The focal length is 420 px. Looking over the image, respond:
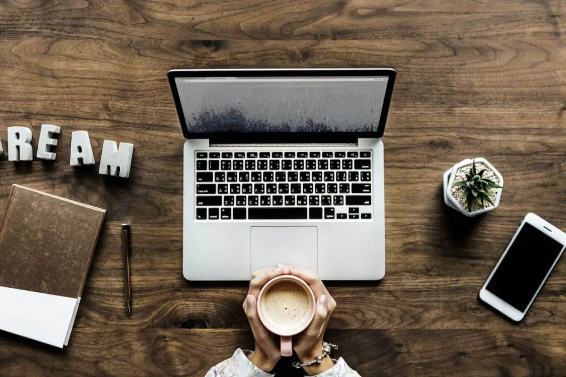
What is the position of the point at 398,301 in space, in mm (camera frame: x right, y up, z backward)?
(250, -245, -903)

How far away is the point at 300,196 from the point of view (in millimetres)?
875

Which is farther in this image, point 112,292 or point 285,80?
point 112,292

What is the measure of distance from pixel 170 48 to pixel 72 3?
0.24m

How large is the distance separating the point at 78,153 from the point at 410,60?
29.8 inches

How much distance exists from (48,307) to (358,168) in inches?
28.4

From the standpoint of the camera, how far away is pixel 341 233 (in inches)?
34.4

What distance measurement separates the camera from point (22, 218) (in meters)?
0.90

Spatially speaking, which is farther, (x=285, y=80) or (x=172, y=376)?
(x=172, y=376)

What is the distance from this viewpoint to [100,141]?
0.93m

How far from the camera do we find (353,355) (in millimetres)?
901

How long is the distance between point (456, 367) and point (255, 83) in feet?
2.39

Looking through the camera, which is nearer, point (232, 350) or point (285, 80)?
point (285, 80)

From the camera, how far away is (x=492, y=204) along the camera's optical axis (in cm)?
82

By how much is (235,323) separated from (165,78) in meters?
0.56

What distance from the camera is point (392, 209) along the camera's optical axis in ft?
2.98

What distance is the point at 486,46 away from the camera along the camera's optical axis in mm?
927

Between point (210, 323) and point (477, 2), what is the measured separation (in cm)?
92

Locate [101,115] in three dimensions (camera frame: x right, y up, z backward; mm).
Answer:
(-403, 162, -930)

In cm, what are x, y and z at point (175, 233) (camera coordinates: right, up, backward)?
(-24, -10, -91)

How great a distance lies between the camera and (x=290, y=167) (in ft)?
2.88
